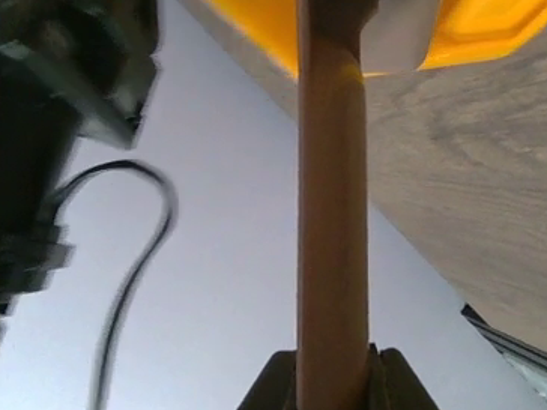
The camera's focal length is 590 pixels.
Question: depth of the spot at pixel x=323, y=253
Answer in mm. No need to be exact. Don't use digits.
Answer: seventy-eight millimetres

Question: what depth is the spot at pixel x=9, y=295 at
Answer in mm. No need to be exact. Don't use digits.
Answer: one hundred forty-seven millimetres

Question: Compute the depth difference, the spot at pixel x=537, y=99 minus the spot at pixel x=388, y=400. Answer in mm. No need to be exact. Don't use digits.
Answer: one hundred fifty-four millimetres

Question: ok so the spot at pixel x=420, y=391 and the spot at pixel x=492, y=347, which one is further away from the camera in this shot
Answer: the spot at pixel x=492, y=347

Question: How far away from the viewer does the spot at pixel x=197, y=167 sit? Answer in mm. No need to be exact. Don't use digits.
Answer: five hundred fifty-nine millimetres

Question: Determine the distance from the spot at pixel x=537, y=99 to the spot at pixel x=388, y=400. Answer in mm. No need to be exact. Don't use digits.
Answer: one hundred ninety-two millimetres

Question: In the actual world, the spot at pixel x=420, y=391 is how far from the spot at pixel x=323, y=253? Answer in mm. No need to be exact. Don't use digits.
Answer: twenty-two millimetres

